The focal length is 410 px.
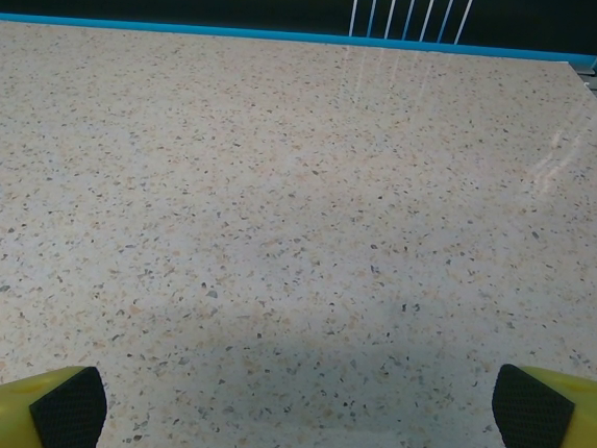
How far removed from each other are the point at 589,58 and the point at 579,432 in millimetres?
496

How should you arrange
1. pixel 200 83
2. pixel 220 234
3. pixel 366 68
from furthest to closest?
1. pixel 366 68
2. pixel 200 83
3. pixel 220 234

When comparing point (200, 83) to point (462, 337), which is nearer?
point (462, 337)

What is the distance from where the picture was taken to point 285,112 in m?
0.309

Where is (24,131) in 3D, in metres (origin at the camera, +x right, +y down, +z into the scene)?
(-0.185, -0.062, 0.272)

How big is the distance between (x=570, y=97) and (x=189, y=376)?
379 millimetres

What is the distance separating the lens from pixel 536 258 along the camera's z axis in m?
0.229

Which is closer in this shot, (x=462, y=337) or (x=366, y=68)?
(x=462, y=337)

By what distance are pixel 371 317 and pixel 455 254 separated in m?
0.066

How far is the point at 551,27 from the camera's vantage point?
16.44 inches

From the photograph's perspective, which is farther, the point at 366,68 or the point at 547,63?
the point at 547,63

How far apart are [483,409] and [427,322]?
0.044m

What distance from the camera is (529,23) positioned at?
16.35 inches

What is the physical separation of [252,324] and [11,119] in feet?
0.766

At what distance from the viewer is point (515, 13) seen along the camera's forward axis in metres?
0.408

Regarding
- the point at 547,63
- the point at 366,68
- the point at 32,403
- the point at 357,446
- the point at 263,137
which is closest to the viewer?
the point at 32,403

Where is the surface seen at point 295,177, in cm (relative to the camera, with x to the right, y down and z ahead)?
(-0.2, -2.9, 26.0)

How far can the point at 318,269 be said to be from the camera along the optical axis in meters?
0.213

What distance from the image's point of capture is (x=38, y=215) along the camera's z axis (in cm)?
22.4

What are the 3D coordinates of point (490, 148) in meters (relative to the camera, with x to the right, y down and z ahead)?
(0.138, -0.054, 0.296)

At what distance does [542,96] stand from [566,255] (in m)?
0.185

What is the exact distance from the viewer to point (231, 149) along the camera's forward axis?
0.275 metres

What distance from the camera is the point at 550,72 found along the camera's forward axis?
0.383 meters
